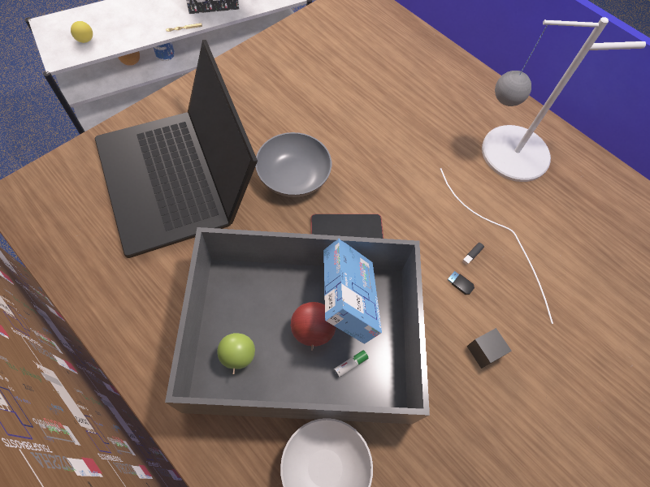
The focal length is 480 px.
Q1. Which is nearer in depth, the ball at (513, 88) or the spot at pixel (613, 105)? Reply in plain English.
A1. Comparing how far the ball at (513, 88) and the spot at pixel (613, 105) are from the camera, the nearer is the ball at (513, 88).

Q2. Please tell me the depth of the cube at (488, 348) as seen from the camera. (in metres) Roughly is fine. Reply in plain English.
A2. The cube at (488, 348) lies at roughly 0.85 metres from the camera.

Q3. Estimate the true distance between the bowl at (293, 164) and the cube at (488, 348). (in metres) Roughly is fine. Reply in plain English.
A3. A straight line from the bowl at (293, 164) to the cube at (488, 348) would be 0.56 metres long.

